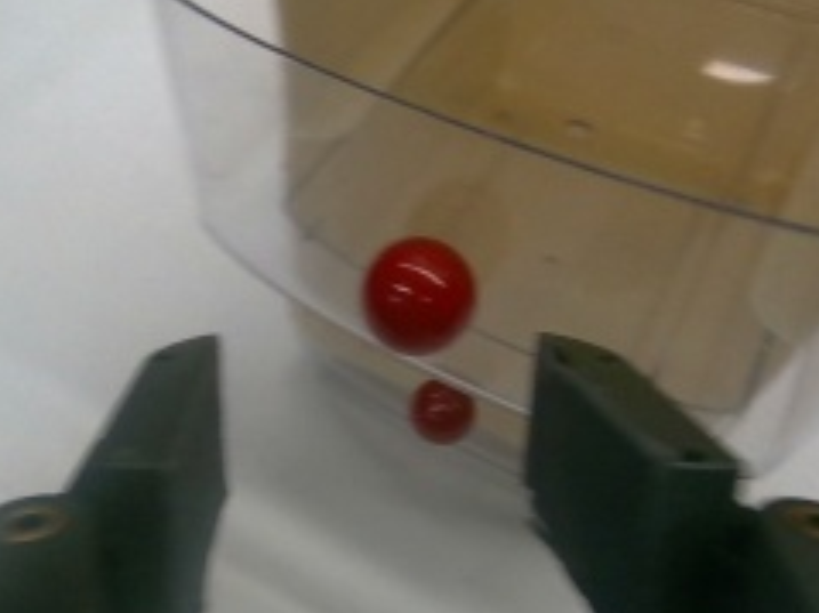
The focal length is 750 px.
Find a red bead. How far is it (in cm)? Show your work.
Position in the image: (440, 412)
Edges: (418, 389), (462, 433)
Span in the image = √((462 - 418)² + (433 - 389)²) = 62 px
Physical span ≈ 1.6 cm
Distance from the camera = focal length × physical span / span in the image = 750 × 1.6 / 62 = 19.4 cm
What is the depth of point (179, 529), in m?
0.074
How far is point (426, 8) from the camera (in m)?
0.208
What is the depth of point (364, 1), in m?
0.181
